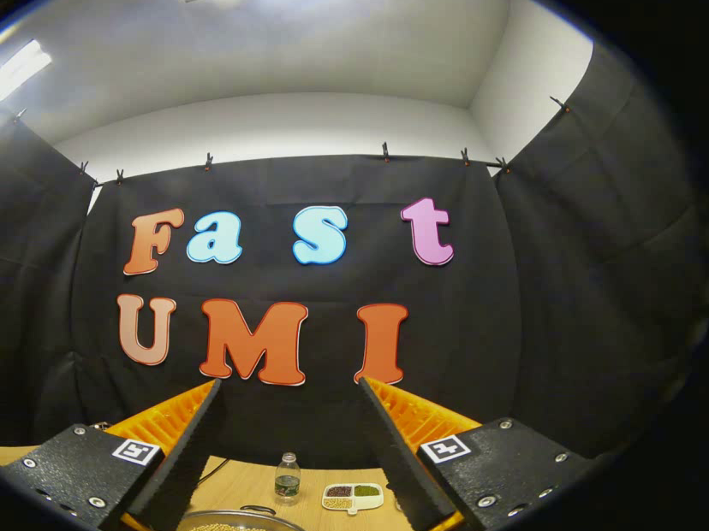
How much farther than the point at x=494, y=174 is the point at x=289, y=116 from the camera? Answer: Roughly 27.1 in.
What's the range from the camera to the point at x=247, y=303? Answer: Roughly 29.3 in.
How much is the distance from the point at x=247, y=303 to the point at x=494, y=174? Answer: Roughly 40.8 in.
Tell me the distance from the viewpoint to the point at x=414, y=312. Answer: Roughly 31.7 in.
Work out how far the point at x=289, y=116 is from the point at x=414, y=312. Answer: Roughly 65.7 in.
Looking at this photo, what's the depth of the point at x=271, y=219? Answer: Roughly 32.0 in.
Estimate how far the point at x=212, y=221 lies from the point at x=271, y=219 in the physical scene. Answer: Roughly 7.6 in.
